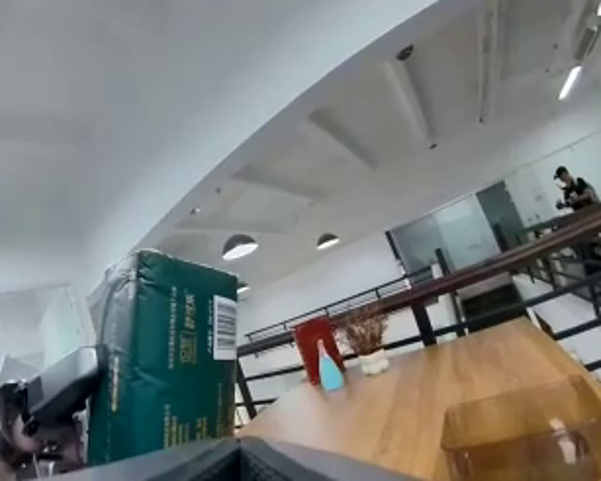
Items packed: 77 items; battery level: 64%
1. what's the real distance the held pack at pixel (165, 362) to the spot at pixel (406, 137)
Answer in a sentence.
The straight-line distance between the held pack at pixel (165, 362) and the spot at pixel (406, 137) is 7.05 meters.
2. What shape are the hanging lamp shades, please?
Dome-shaped
3. What depth does the camera see the spot at pixel (165, 104) at? Answer in a sentence.
Along the camera's viewing axis, the spot at pixel (165, 104) is 2.35 meters out.
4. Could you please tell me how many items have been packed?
77 items
5. Find the distance between the spot at pixel (406, 180) and the camera. Answer in a sentence.
The camera is separated from the spot at pixel (406, 180) by 7.61 meters.
6. I'm trying to tell which is farther from the camera, the held pack at pixel (165, 362) or the spot at pixel (406, 137). Answer in a sentence.
Comparing how far the held pack at pixel (165, 362) and the spot at pixel (406, 137) are from the camera, the farther is the spot at pixel (406, 137).
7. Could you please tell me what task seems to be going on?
A gripper seems to be handling a green pack near a wooden table.
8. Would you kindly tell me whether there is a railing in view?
Yes, there is a railing in view.
